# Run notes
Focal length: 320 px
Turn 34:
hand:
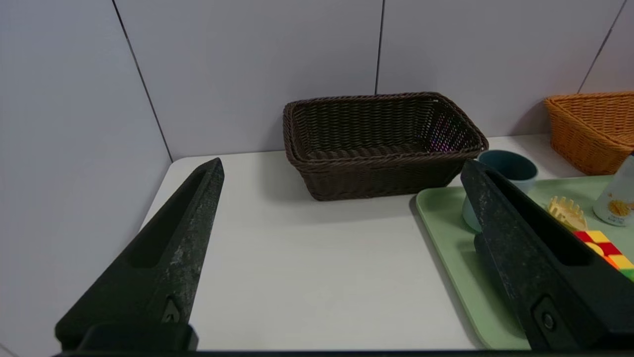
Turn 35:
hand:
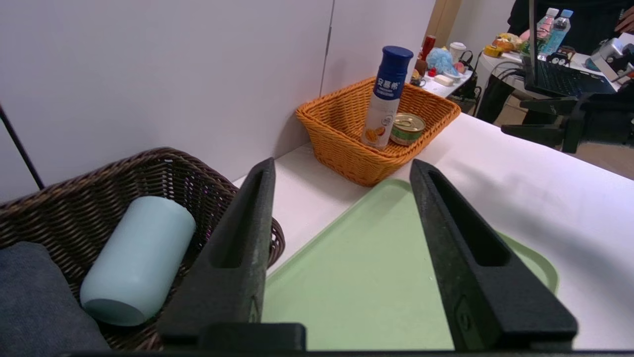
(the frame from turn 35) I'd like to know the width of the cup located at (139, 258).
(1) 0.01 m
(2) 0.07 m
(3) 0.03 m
(2)
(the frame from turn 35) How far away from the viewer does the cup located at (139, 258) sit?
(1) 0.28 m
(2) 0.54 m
(1)
